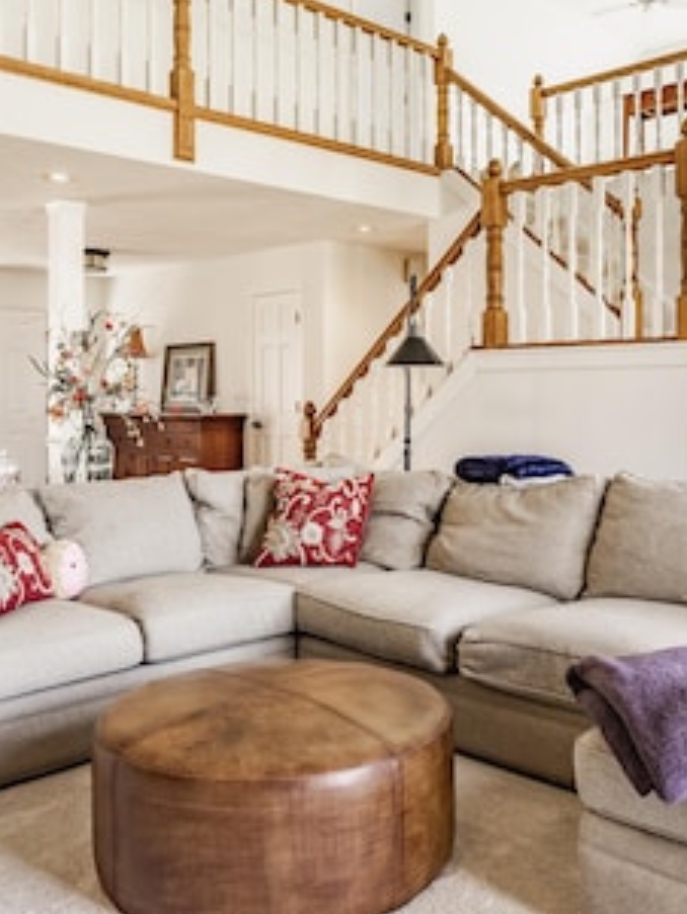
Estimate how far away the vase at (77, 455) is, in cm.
525.0
